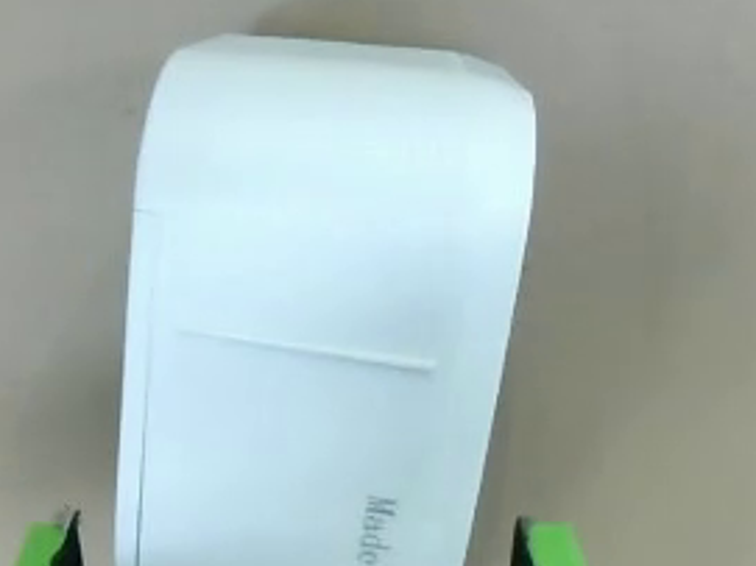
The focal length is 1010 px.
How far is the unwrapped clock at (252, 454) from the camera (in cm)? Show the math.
Actual size ≈ 4.6 cm
Edges: (118, 443), (482, 475)
Size in the image = √((482 - 118)² + (475 - 443)²) = 365 px
Distance from the camera = focal length × actual size / size in the image = 1010 × 4.6 / 365 = 12.7 cm
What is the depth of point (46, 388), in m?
0.206
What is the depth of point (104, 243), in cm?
19.5
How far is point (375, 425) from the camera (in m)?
0.119
